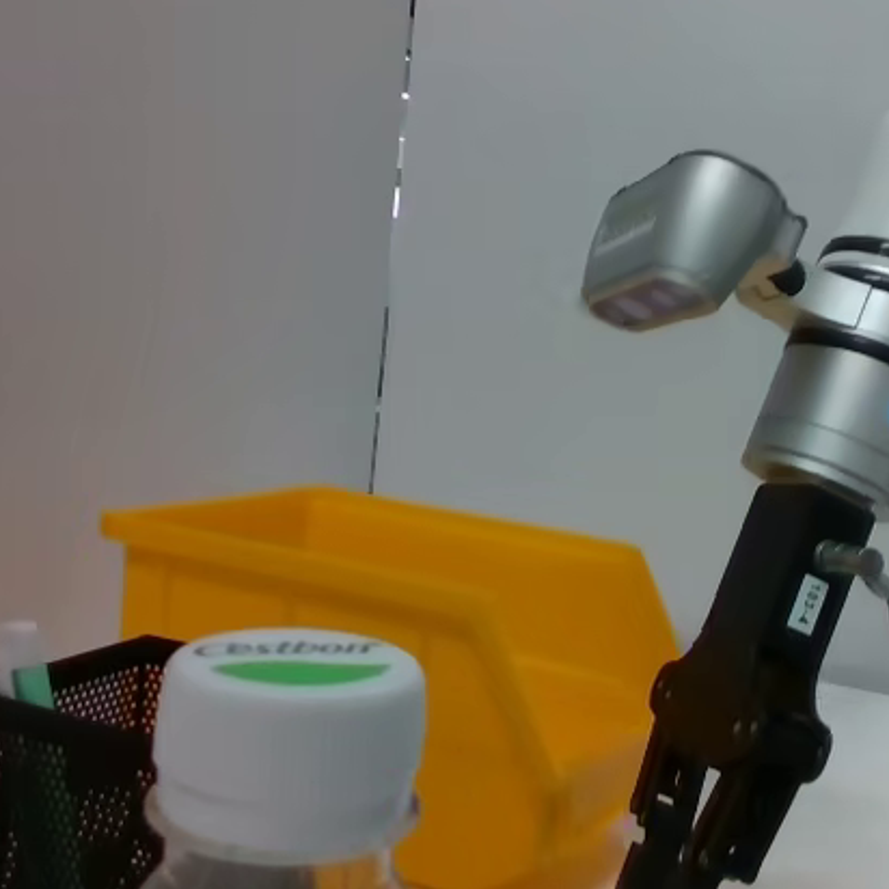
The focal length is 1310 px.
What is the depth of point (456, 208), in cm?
91.3
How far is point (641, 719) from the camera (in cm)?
54.8
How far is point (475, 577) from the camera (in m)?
0.608
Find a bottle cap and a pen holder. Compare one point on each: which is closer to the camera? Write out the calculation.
Bottle cap: pixel (290, 734), depth ≈ 14.7 cm
Pen holder: pixel (59, 844), depth ≈ 33.7 cm
Depths: 14.7 < 33.7
Answer: bottle cap
